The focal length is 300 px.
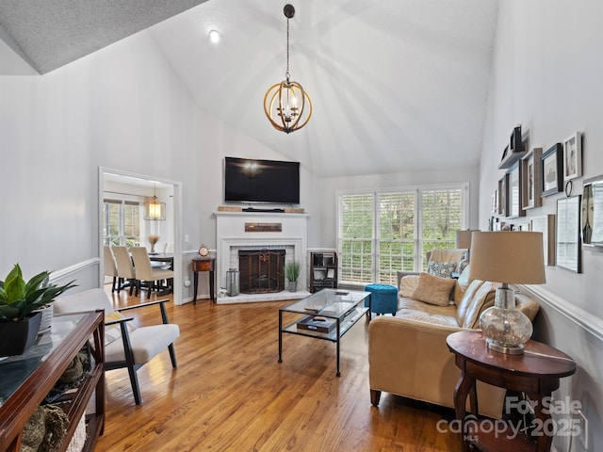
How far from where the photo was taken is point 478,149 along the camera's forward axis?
4.77 metres

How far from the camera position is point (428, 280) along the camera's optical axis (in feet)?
12.0

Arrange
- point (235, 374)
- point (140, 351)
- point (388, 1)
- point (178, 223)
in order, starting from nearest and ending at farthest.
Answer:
point (140, 351), point (235, 374), point (388, 1), point (178, 223)

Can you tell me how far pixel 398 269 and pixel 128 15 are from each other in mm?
5287

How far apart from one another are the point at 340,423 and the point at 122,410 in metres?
1.56

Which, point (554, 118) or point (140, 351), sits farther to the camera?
point (140, 351)

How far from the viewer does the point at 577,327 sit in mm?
1464

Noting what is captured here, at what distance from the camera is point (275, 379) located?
261 centimetres

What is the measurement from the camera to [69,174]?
2955 mm

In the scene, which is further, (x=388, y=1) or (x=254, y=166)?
(x=254, y=166)

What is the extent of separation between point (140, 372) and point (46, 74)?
2.70m

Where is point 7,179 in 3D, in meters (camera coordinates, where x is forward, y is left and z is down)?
(1.99, 1.94, -0.31)

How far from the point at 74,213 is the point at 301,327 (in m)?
2.58

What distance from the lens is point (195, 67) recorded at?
4809mm

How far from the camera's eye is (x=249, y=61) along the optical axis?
4438mm

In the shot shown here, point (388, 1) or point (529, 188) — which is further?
point (388, 1)

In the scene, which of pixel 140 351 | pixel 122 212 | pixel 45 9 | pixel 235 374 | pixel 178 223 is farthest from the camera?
pixel 122 212

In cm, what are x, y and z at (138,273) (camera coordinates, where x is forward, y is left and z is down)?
(551, 299, 87)

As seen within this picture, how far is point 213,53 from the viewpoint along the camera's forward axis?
4488 mm

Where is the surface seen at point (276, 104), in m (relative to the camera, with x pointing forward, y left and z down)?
(5.11, 0.42, -2.07)

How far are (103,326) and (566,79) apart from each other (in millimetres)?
3110

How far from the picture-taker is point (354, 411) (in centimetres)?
216

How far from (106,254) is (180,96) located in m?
3.44
